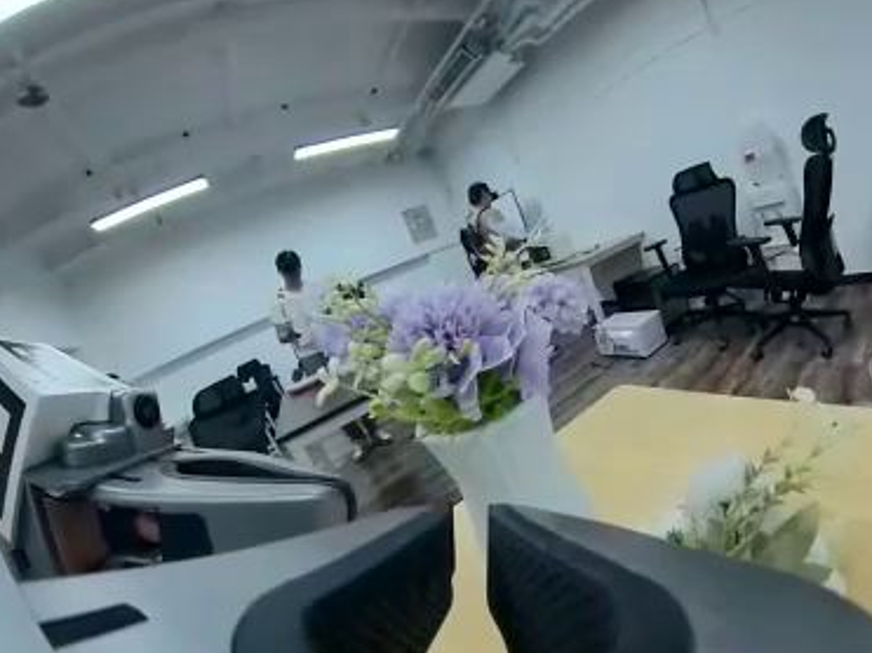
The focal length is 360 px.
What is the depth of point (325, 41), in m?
2.819
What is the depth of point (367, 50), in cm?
320.8
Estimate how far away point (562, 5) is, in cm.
244.6
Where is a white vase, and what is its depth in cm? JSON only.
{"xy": [513, 459], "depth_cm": 20.1}
